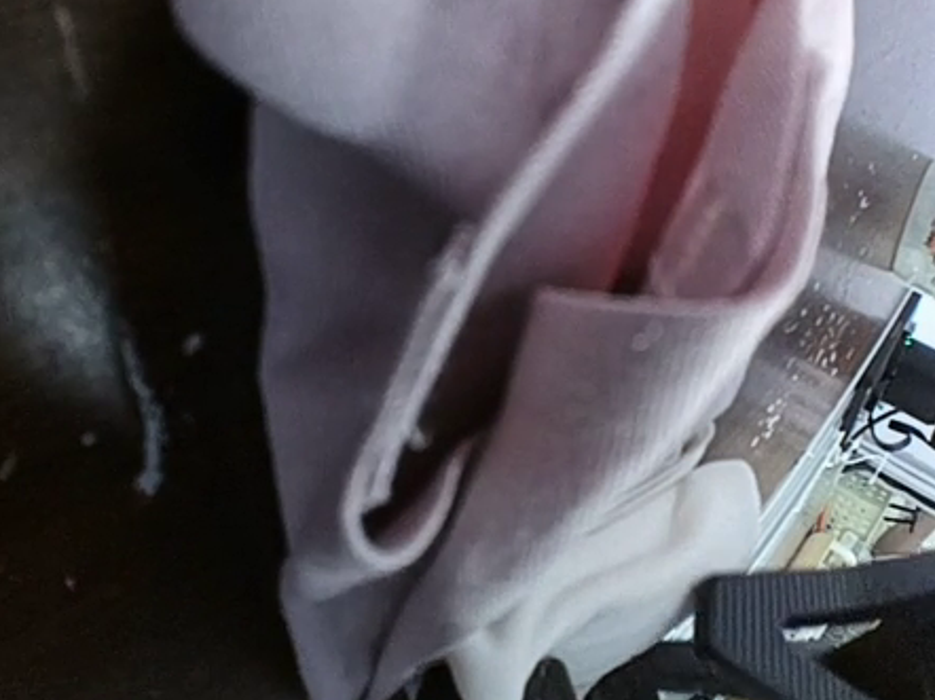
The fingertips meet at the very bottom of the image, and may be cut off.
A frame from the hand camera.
Prompt: Tell me the gap between the fingertips and the pink fabric @ x=538, y=30.
1: 8.6 cm
2: 4.8 cm
3: 2.7 cm
Response: 1

